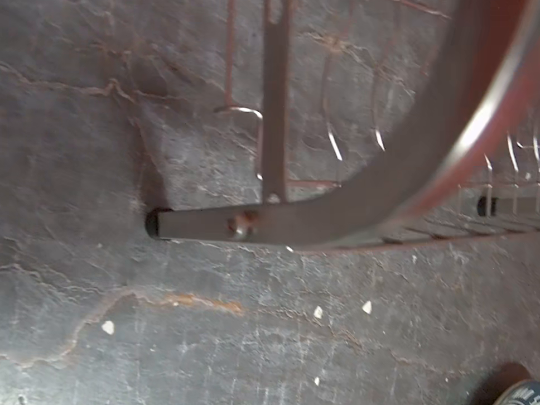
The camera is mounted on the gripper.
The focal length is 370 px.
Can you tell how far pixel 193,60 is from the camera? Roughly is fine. 8 inches or so.
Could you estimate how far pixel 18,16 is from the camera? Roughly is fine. About 6 inches.
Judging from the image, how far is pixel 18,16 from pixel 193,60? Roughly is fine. Just about 3 inches.
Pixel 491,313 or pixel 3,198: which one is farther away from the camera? Pixel 491,313 is deeper.
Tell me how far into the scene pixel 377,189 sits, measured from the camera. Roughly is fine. I'd say 3 inches.
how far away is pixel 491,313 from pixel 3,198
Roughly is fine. approx 16 inches
